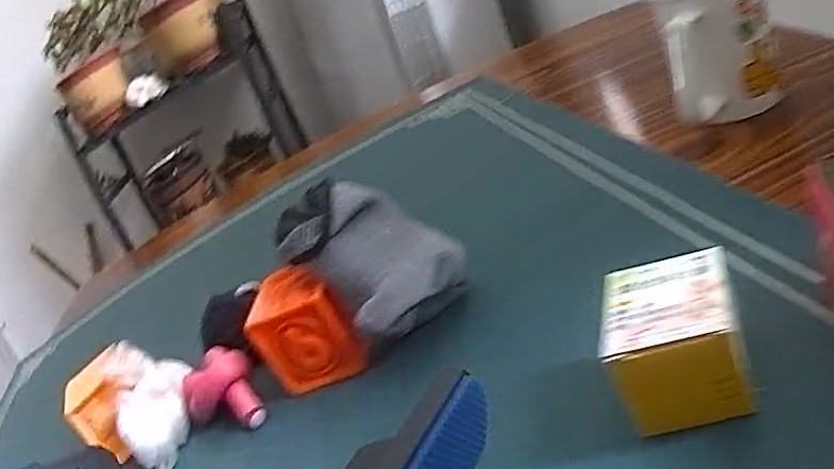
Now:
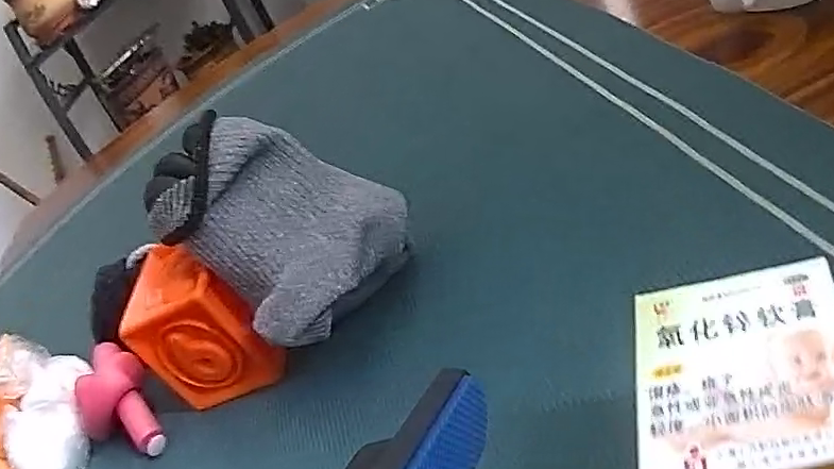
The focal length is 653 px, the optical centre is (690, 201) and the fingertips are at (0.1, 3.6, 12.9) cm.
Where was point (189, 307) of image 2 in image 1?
[305, 308]
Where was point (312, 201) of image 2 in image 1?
[403, 240]
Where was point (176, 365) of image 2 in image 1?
[286, 356]
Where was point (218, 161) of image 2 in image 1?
[338, 208]
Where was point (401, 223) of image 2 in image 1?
[461, 263]
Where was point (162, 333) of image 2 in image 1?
[280, 328]
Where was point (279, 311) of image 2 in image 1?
[377, 309]
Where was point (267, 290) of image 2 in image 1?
[369, 296]
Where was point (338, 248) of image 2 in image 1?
[420, 270]
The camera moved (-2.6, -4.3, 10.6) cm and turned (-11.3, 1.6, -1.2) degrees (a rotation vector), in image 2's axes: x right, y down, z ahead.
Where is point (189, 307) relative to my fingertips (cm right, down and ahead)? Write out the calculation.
Same point in image 1: (305, 308)
Lens distortion: large, but it mostly cancels out here
Without the rotation = (305, 308) rotated by (11.3, -1.6, 1.2) degrees = (284, 171)
Disparity in y = 171 - 307 = -136 px
Pixels from centre = 171 - 201 = -30 px
Depth = (focal length × move down - pixels from centre × move ahead) / disparity = (653 × (-4.3) - (-30) × 10.6) / (-136) = (-2807.9 - (-318)) / (-136) = -2489.9 / (-136) = 18.3 cm
Right of the camera ≈ -18.2 cm
Down from the camera ≈ 3.9 cm
From the fingertips = (right, down, depth) - fingertips = (-18.2, 3.9, 18.3) - (0.1, 3.6, 12.9) = (-18.3, 0.3, 5.4) cm
Between the fingers? no
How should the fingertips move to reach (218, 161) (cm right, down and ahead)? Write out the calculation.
Same point in image 1: (338, 208)
Lens distortion: too large to triangulate
Estimated depth ≈ 17.6 cm
Right of the camera ≈ -15.8 cm
Down from the camera ≈ -1.4 cm
From the fingertips = (right, down, depth) - fingertips = (-15.8, -1.4, 17.6) - (0.1, 3.6, 12.9) = (-15.9, -5.0, 4.7) cm
Between the fingers? no
